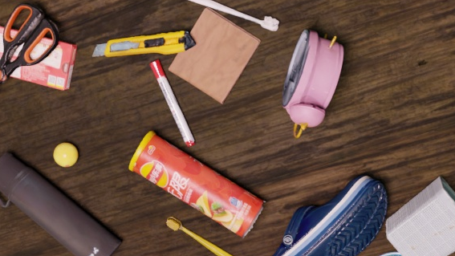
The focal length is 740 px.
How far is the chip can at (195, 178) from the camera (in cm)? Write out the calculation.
Edges: (136, 148), (255, 220)
True span across the line of sight ≈ 22.1 cm
Apparent span = √((255 − 136)² + (220 − 148)²) = 139 px
Depth = focal length × true span ÷ apparent span = 740 × 22.1 ÷ 139 = 117.7 cm
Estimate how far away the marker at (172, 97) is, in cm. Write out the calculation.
Edges: (153, 60), (191, 146)
True span across the line of sight ≈ 14.9 cm
Apparent span = √((191 − 153)² + (146 − 60)²) = 94 px
Depth = focal length × true span ÷ apparent span = 740 × 14.9 ÷ 94 = 117.3 cm
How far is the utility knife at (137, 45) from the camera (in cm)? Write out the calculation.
Edges: (93, 52), (194, 40)
True span across the line of sight ≈ 15.9 cm
Apparent span = √((194 − 93)² + (52 − 40)²) = 102 px
Depth = focal length × true span ÷ apparent span = 740 × 15.9 ÷ 102 = 115.4 cm
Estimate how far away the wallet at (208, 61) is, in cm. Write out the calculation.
Edges: (233, 22), (194, 86)
True span across the line of sight ≈ 11.7 cm
Apparent span = √((233 − 194)² + (86 − 22)²) = 75 px
Depth = focal length × true span ÷ apparent span = 740 × 11.7 ÷ 75 = 115.4 cm
